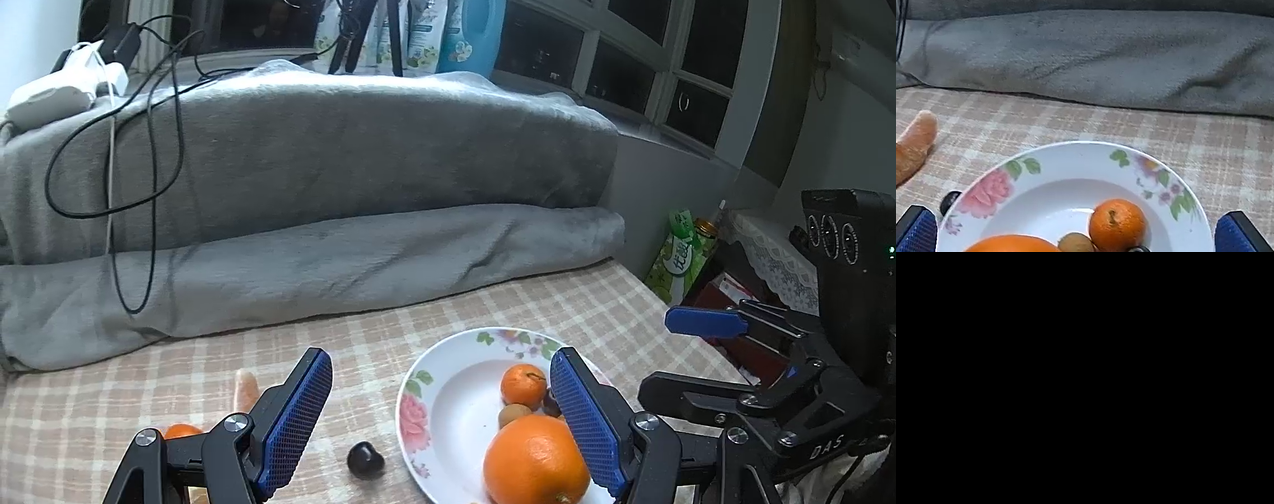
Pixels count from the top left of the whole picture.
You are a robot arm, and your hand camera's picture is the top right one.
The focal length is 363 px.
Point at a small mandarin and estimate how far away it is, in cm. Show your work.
Position in the image: (1117, 226)
Opposite edges: (1093, 244), (1140, 209)
Size in pixels = √((1140 − 1093)² + (244 − 209)²) = 59 px
Physical size ≈ 3.7 cm
Distance = focal length × physical size / size in pixels = 363 × 3.7 / 59 = 22.8 cm
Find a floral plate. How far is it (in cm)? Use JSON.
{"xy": [1048, 194], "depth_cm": 26.1}
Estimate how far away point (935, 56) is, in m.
0.39
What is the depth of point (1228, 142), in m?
0.29
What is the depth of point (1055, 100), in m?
0.36
